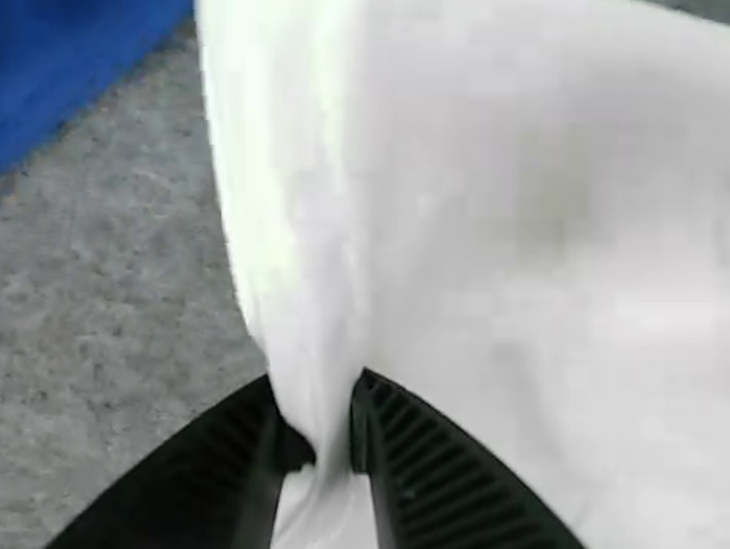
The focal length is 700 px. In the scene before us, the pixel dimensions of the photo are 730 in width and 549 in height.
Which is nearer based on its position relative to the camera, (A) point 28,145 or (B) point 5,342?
(A) point 28,145

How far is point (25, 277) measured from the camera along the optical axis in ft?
0.488

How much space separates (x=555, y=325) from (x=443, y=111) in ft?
0.170

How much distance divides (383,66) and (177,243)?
0.058 m

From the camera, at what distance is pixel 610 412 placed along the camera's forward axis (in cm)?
15.0

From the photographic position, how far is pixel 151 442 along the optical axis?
0.178 m

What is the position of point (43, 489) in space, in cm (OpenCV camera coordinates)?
(-8.5, 5.7, 18.9)

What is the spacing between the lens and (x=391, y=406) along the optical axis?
0.111 m

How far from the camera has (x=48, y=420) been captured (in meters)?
0.174

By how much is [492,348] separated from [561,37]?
63mm

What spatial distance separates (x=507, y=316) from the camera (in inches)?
5.68

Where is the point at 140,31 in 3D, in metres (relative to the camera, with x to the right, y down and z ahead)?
(-0.037, -0.040, 0.112)

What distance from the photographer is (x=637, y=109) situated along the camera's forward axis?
0.398 feet

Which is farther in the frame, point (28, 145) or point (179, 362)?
point (179, 362)

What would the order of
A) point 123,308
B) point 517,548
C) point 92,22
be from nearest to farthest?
point 517,548
point 92,22
point 123,308

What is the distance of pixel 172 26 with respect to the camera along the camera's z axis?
0.368 feet

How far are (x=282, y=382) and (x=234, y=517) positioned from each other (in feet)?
0.112

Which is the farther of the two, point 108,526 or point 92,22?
point 92,22

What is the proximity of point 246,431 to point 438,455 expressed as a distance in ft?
0.094

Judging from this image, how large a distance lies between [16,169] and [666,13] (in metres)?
0.120

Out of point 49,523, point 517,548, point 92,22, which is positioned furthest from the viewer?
point 49,523

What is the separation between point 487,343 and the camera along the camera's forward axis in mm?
146

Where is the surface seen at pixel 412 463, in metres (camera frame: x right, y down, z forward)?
(0.007, 0.026, 0.098)
